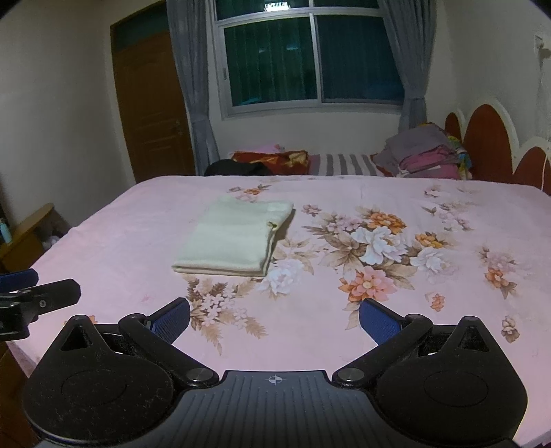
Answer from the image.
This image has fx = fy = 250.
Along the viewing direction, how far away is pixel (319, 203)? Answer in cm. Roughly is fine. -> 67
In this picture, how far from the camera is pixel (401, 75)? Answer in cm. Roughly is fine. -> 161
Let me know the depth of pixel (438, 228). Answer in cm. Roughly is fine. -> 52
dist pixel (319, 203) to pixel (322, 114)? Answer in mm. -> 1670
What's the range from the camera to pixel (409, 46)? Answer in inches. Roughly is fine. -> 56
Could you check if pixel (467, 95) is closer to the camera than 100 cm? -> No
